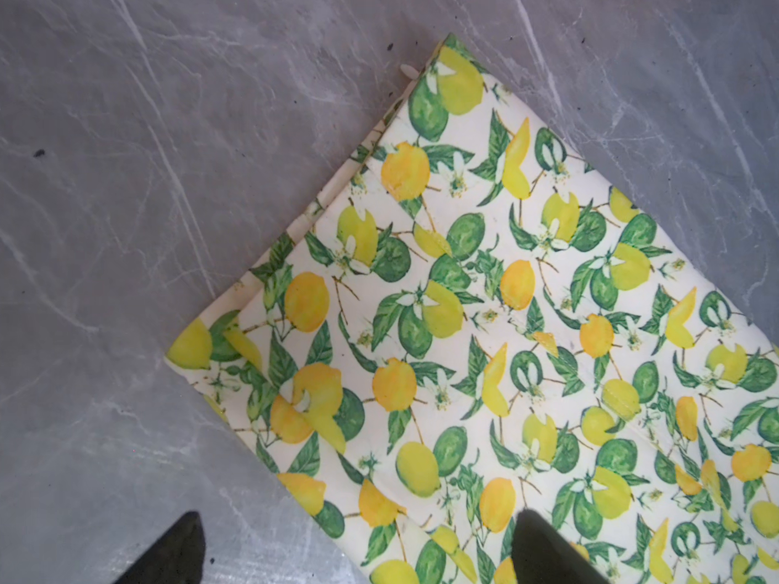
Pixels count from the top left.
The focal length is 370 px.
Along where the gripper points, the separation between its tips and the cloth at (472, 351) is 0.092 metres.
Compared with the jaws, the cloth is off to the right.
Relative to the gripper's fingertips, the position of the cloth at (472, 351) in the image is higher.
